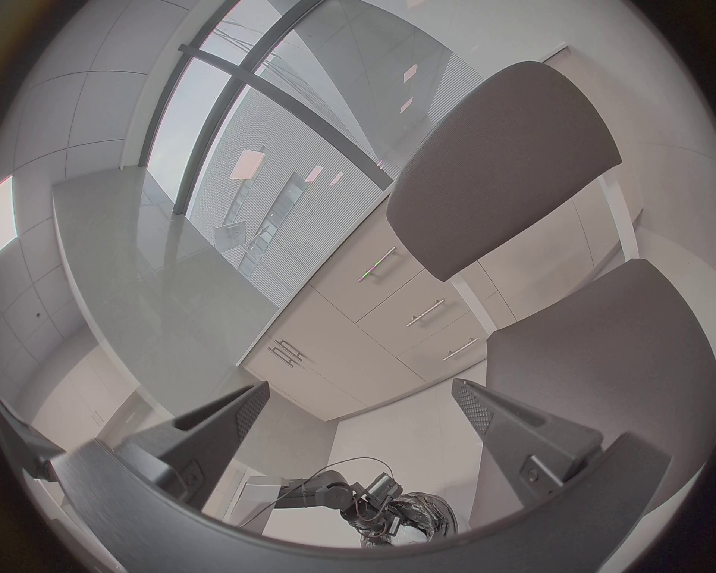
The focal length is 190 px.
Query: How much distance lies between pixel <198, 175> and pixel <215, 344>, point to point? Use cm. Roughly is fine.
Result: 121 cm.
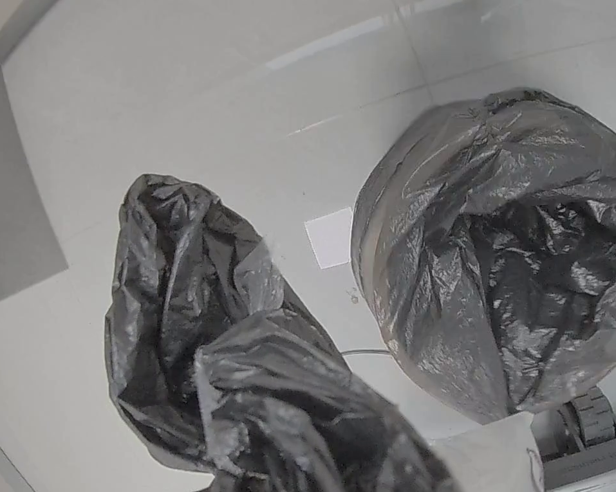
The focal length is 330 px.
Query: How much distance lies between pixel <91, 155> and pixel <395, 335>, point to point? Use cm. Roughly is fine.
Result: 61 cm.
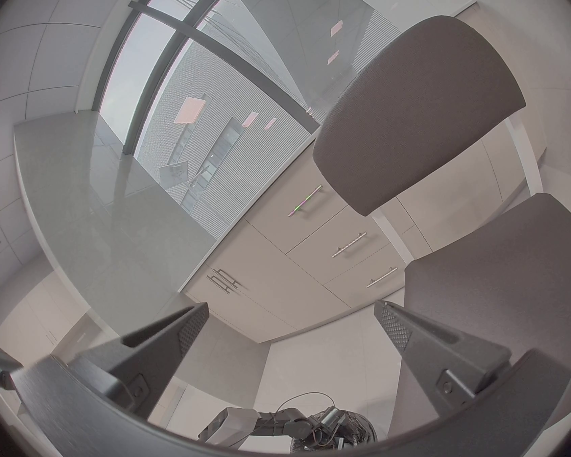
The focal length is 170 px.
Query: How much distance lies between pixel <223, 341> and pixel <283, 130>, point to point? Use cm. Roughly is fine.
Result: 134 cm.
